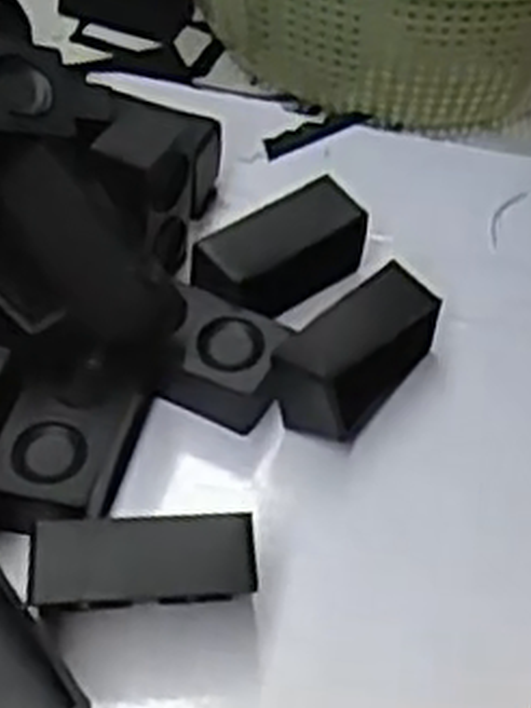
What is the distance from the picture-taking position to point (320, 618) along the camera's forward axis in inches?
10.48

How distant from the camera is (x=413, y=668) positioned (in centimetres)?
26.1

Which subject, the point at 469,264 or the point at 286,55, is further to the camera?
the point at 286,55

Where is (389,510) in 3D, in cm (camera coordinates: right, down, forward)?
(2.7, 3.4, 28.5)

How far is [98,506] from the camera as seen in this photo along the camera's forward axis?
264 mm

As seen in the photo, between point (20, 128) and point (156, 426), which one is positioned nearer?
point (20, 128)

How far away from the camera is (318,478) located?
288 millimetres

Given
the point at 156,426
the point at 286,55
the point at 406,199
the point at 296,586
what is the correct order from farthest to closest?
the point at 286,55, the point at 406,199, the point at 156,426, the point at 296,586

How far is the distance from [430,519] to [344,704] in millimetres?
49

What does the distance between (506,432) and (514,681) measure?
64 millimetres

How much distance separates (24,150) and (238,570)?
0.322 ft

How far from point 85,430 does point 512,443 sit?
0.098 m

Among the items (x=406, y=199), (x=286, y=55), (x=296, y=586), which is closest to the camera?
(x=296, y=586)

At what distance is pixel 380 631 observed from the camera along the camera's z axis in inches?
10.46

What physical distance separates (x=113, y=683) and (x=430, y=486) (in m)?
0.083

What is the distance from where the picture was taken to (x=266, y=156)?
0.359 m

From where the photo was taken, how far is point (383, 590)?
272mm

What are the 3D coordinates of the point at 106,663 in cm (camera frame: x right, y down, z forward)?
(-3.0, 5.9, 25.3)

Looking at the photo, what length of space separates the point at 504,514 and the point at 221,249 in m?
0.089

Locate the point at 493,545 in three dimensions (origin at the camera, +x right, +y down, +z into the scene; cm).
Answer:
(5.0, 4.2, 28.1)

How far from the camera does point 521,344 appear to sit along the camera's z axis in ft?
1.042

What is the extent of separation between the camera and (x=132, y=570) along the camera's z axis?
0.244m
